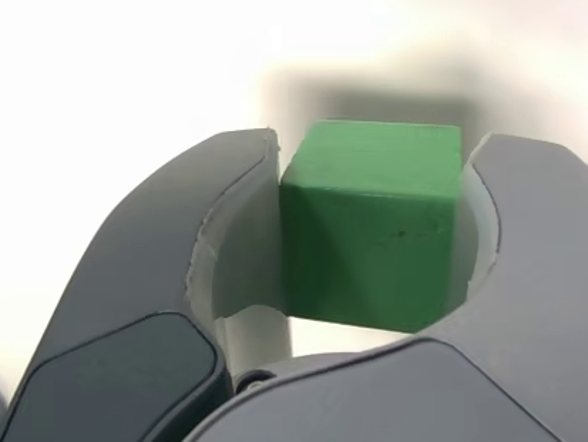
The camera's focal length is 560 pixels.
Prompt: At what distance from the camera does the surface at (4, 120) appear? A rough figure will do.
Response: 23 cm

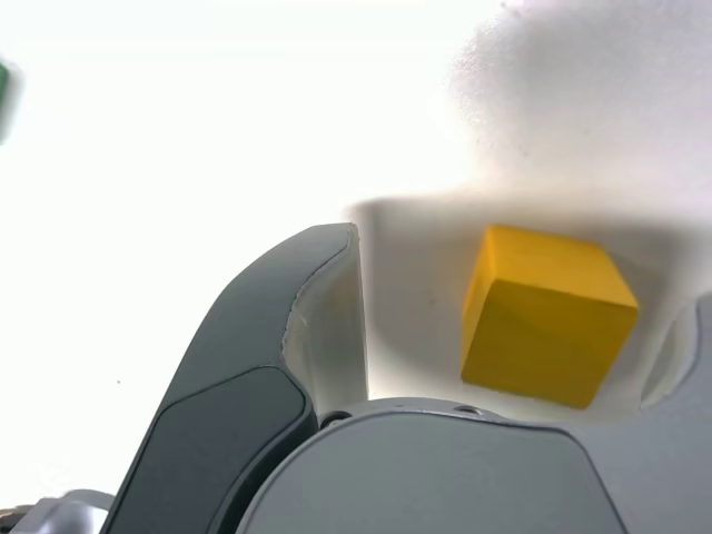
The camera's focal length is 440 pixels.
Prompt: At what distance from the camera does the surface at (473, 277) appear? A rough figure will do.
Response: 16 cm

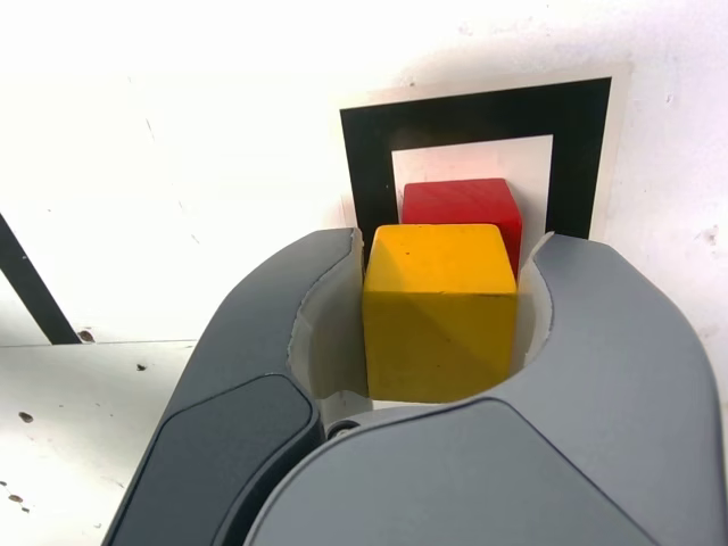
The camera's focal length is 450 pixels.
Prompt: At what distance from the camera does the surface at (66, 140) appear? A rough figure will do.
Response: 19 cm

